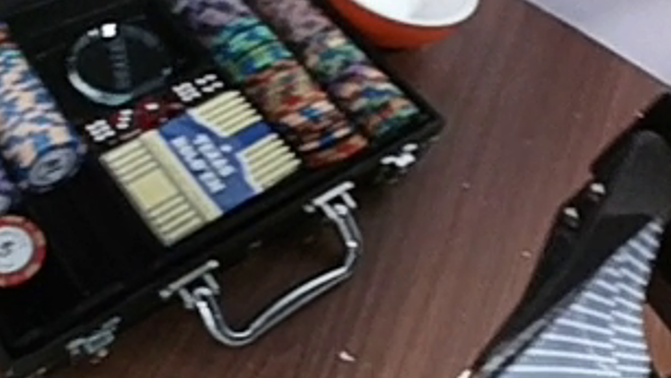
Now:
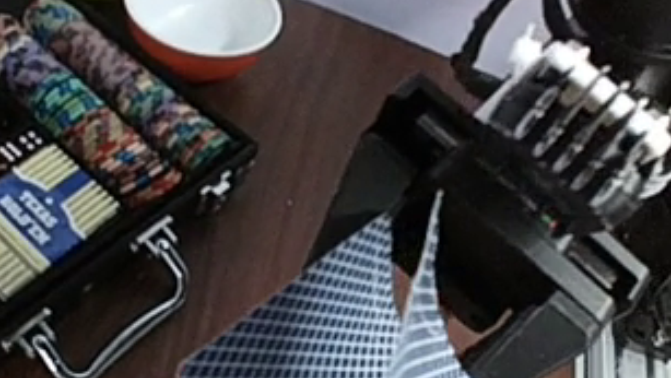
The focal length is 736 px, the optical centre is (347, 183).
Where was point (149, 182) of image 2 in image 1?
[333, 143]
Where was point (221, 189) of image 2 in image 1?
[404, 161]
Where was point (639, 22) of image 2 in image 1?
out of view
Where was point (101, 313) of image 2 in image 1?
[264, 272]
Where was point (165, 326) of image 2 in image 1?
[329, 295]
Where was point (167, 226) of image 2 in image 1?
[346, 191]
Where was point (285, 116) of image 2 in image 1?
[465, 95]
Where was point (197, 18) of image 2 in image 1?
out of view
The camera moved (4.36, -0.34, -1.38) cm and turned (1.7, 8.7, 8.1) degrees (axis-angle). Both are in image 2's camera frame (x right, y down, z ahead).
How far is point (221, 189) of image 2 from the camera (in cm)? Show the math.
In image 1: (404, 161)
Lens distortion: small
Corrected for the turn = (404, 161) rotated by (-1.7, -8.7, -8.1) degrees = (290, 183)
Parallax in x = 290 - 221 = 69 px
Pixels from centre = 290 - 347 = -57 px
Depth = (focal length · move right - pixels from centre · move ahead) / parallax = (736 · 4.36 - (-57) · (-1.38)) / 69 = (3208.96 - 78.66) / 69 = 3130.3 / 69 = 45.4 cm
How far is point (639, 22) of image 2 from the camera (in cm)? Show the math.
In image 1: out of view, so can't triangulate
Depth by eye ≈ 22.0 cm
